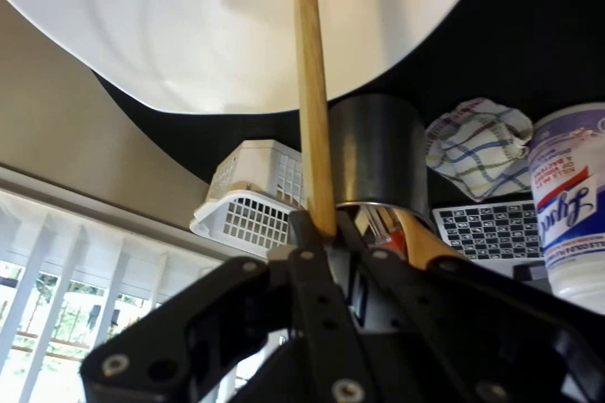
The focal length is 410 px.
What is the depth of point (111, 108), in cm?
73.6
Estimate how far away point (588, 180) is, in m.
0.41
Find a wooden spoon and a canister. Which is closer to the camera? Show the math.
Wooden spoon: pixel (312, 101), depth ~ 16.5 cm
Canister: pixel (569, 207), depth ~ 42.0 cm
Depths: 16.5 < 42.0
Closer: wooden spoon
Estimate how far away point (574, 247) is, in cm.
40.7
